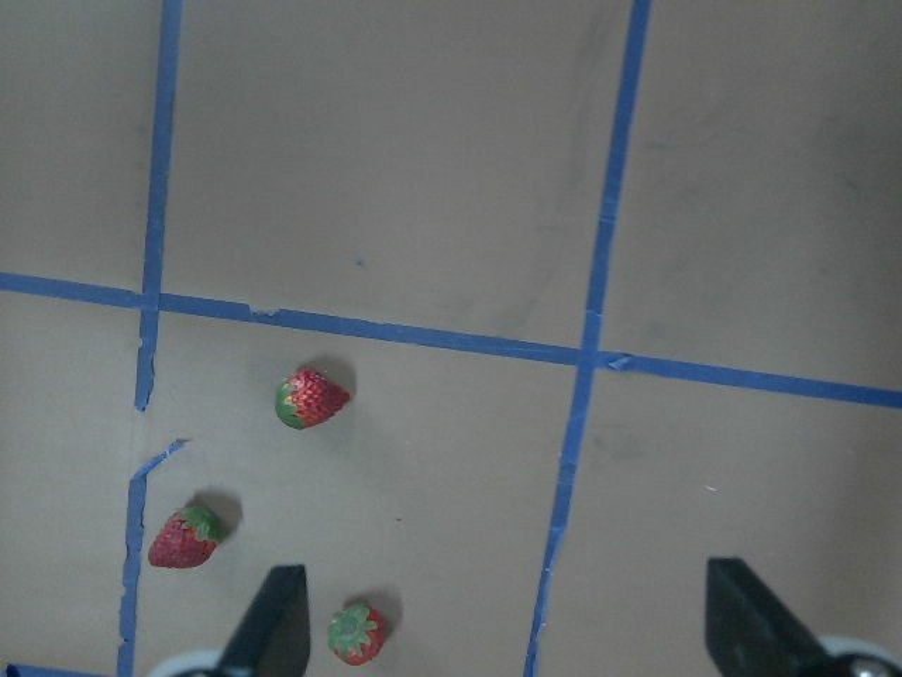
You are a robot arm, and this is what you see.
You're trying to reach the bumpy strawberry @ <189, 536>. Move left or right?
Easy: left.
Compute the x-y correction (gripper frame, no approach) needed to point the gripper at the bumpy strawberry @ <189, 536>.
Shift 0.157 m left and 0.068 m down.
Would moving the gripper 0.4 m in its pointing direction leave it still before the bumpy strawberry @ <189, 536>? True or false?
False
